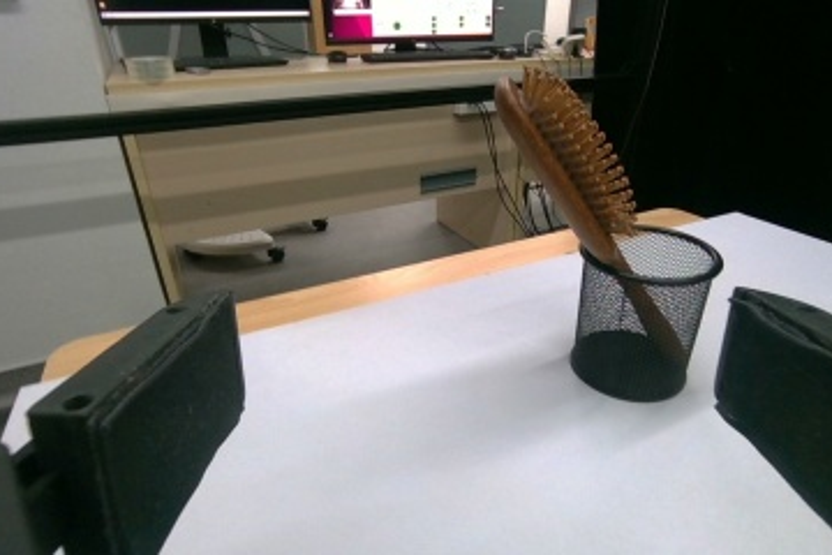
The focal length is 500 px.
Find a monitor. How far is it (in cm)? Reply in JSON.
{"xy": [400, 24], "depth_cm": 171.4}
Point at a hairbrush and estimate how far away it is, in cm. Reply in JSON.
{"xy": [553, 130], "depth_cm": 27.7}
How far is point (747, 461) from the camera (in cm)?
29.9
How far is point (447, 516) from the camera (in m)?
0.269
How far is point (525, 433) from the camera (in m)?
0.323
